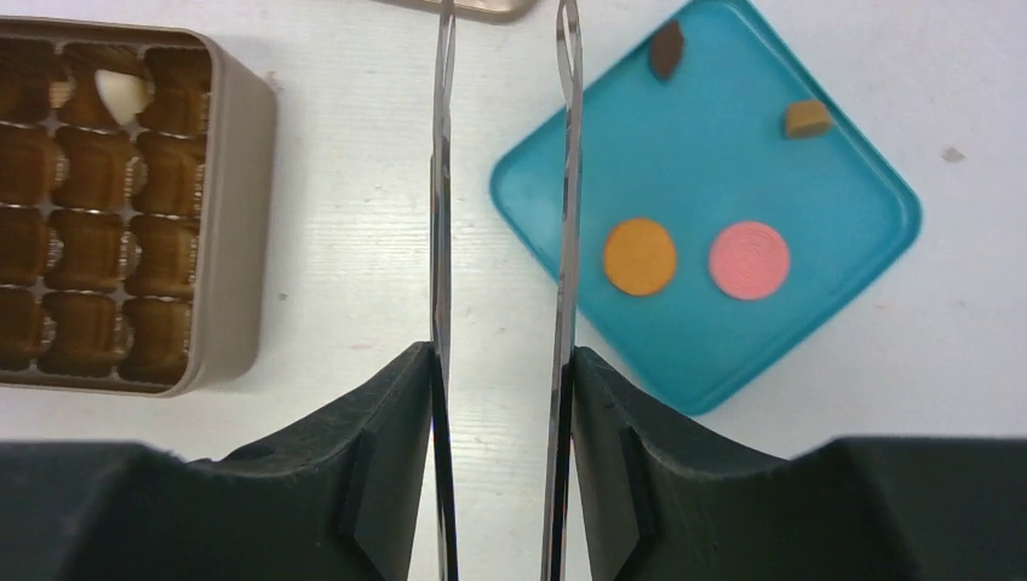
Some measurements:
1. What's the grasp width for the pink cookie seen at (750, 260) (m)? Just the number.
0.044
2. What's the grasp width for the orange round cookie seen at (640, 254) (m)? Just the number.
0.041
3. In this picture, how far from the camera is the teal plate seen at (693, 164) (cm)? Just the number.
30.2
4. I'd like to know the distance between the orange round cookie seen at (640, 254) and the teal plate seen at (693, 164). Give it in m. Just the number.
0.063
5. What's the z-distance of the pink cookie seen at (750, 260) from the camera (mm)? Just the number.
295
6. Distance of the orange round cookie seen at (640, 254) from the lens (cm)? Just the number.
29.4
